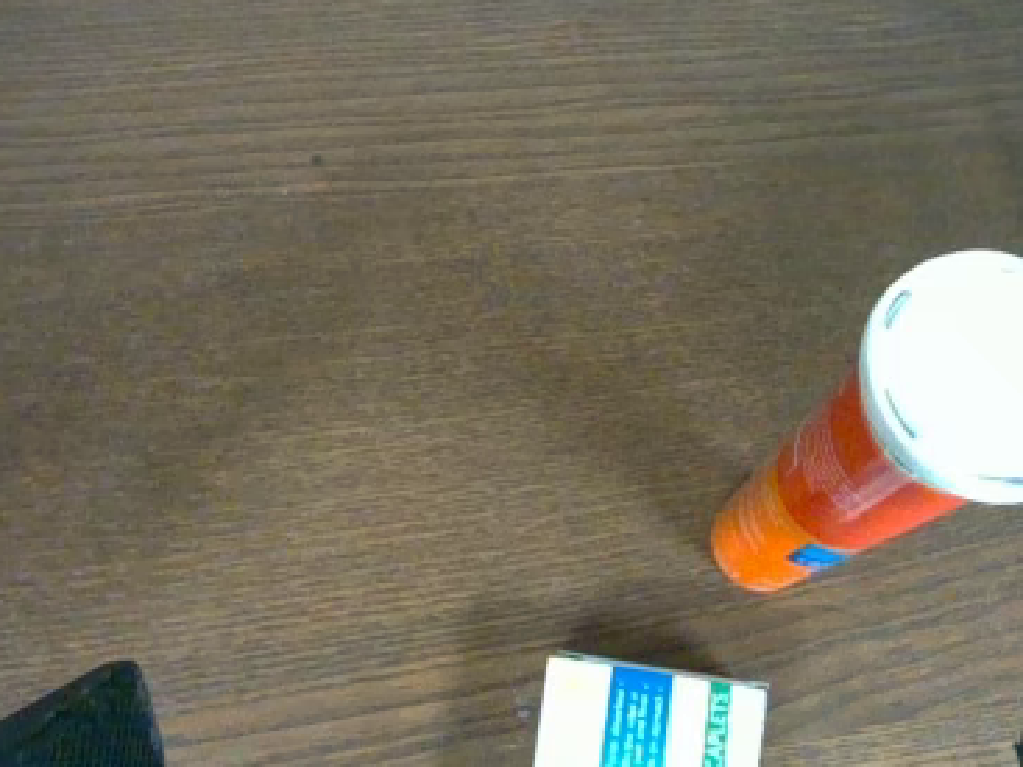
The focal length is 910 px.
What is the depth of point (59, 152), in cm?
27.5
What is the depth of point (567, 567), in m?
0.24
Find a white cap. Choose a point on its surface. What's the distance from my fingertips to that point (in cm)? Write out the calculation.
Where the fingertips would meet: pixel (593, 710), depth ≈ 9.5 cm
White cap: pixel (993, 386), depth ≈ 11.6 cm
Ahead = object depth − fingertip depth = 11.6 − 9.5 = 2.1 cm
Right of the fingertips ≈ 5.1 cm
Down from the fingertips ≈ -3.4 cm
Straight-line distance = √(ahead² + right² + down²) = √(2.1² + 5.1² + (-3.4)²) = 6.5 cm
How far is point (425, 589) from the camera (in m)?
0.24
